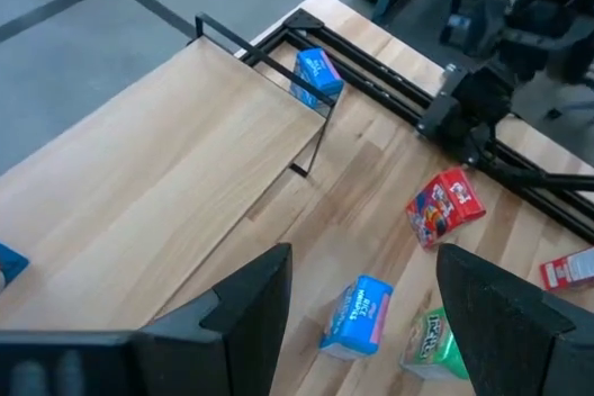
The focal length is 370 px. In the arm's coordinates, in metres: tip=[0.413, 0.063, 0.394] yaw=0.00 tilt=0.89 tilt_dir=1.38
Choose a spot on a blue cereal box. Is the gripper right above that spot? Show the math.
Blue cereal box: at (352, 331)
Going straight down, the gripper lands at: (271, 370)
Gap right in the image ≈ 0.071 m
Gap up in the image ≈ 0.029 m
Image right, in the arm's axes = (cos(yaw), sin(yaw)) = (cos(0.00), sin(0.00)) = (1.000, 0.000)
Image up, in the arm's axes = (-sin(yaw), cos(yaw)) = (0.000, 1.000)
Move = gap right × image right + gap up × image up = 0.071 × (1.000, 0.000) + 0.029 × (0.000, 1.000) = (0.071, 0.029) m
New position = tip + move = (0.413, 0.063) + (0.071, 0.029) = (0.484, 0.092) m
Length of the move = √(0.071² + 0.029²) = 0.077 m
Lined up (within 0.02 m)? 0.077 ≥ 0.02, so no
